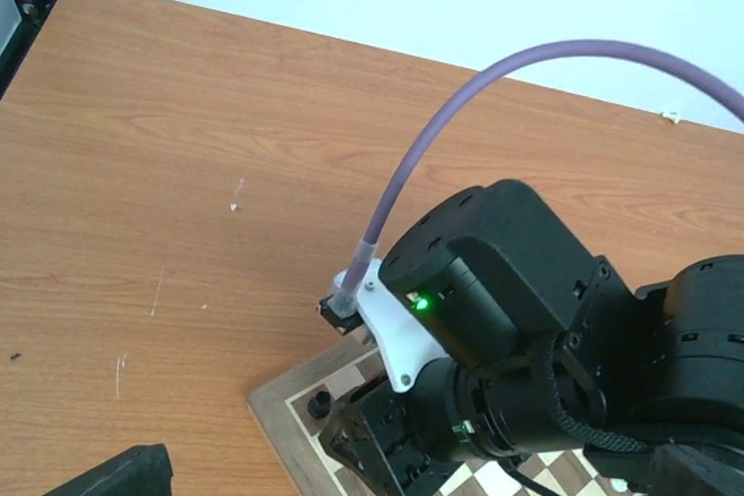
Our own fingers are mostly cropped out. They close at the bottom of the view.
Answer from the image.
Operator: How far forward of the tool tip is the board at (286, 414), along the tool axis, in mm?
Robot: Counting only the direction the gripper points, the board at (286, 414) is ahead of the jaw tips by 236 mm.
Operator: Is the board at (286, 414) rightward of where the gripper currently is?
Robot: No.
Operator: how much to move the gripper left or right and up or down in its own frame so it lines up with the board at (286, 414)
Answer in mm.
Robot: The sideways and vertical offset from the gripper's axis to the board at (286, 414) is 91 mm to the left and 172 mm down.
